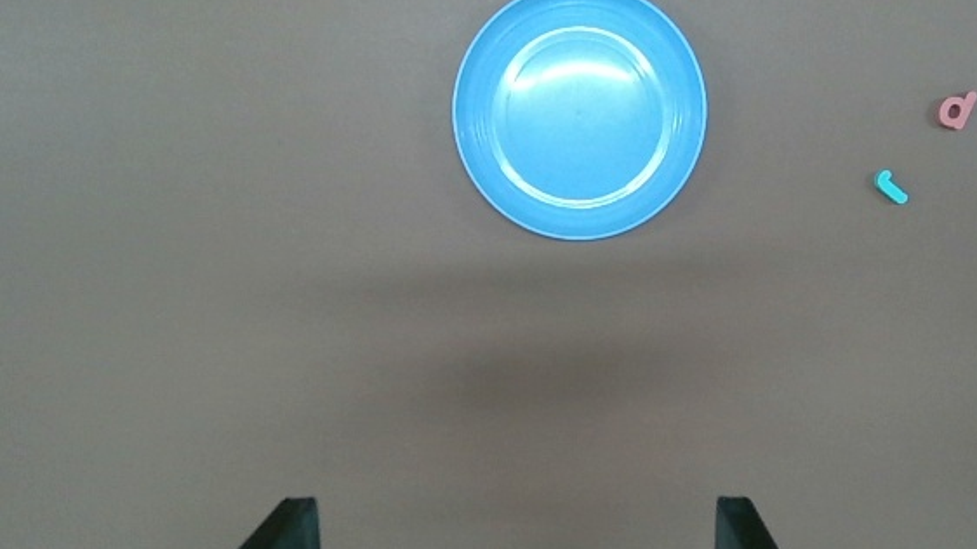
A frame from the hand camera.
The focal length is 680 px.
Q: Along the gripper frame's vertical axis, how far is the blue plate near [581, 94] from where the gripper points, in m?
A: 0.159 m up
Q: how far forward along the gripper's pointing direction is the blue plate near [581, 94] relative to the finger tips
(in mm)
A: 388 mm
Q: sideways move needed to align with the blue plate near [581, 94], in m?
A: 0.025 m right
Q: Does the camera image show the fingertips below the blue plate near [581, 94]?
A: yes
